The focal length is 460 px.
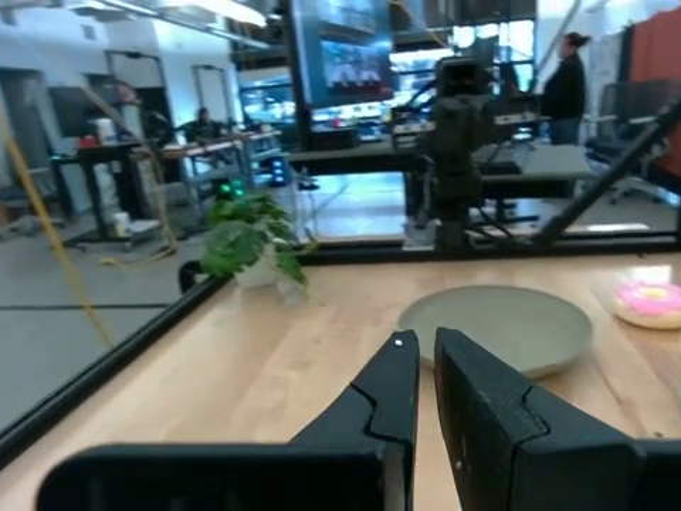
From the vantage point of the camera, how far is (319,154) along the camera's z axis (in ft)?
4.112

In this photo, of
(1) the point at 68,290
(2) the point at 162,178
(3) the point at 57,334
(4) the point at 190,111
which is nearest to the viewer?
(3) the point at 57,334

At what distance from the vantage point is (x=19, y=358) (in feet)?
7.686

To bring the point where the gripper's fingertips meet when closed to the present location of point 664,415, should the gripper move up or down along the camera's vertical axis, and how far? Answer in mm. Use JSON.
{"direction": "down", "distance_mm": 106}

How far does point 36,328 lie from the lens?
8.711ft

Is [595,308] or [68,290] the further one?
[68,290]

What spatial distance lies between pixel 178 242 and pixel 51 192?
53.52 inches

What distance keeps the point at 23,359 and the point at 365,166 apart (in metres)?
2.067

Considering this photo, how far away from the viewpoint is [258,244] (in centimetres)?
67.1

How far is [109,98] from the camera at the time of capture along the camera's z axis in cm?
435.9

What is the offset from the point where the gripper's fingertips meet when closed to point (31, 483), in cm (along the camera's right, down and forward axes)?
(-25.2, 15.2, 25.5)

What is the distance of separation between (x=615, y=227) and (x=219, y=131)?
443.5 cm

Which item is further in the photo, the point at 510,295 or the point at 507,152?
the point at 507,152

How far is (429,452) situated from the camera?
1.107ft

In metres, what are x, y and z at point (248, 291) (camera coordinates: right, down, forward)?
(-0.134, 0.054, 0.695)

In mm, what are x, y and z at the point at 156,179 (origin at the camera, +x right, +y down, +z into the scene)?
(-1616, -671, 4208)

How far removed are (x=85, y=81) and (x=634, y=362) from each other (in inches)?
194.76

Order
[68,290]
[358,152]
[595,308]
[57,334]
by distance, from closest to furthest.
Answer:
1. [595,308]
2. [358,152]
3. [57,334]
4. [68,290]

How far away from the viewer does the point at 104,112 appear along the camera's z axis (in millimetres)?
4254

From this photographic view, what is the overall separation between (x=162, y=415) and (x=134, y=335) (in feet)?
0.529

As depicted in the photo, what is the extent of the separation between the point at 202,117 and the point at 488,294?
15.312 ft

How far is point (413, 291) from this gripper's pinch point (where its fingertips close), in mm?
524

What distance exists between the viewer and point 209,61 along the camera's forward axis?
4937 millimetres

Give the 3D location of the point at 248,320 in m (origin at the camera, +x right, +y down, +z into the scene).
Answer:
(-0.116, 0.083, 0.601)

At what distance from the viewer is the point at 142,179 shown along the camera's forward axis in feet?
13.968

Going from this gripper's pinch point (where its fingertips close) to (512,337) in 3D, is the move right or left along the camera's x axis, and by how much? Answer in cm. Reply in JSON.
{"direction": "right", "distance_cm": 16.3}

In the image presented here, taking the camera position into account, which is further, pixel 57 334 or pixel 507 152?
pixel 57 334
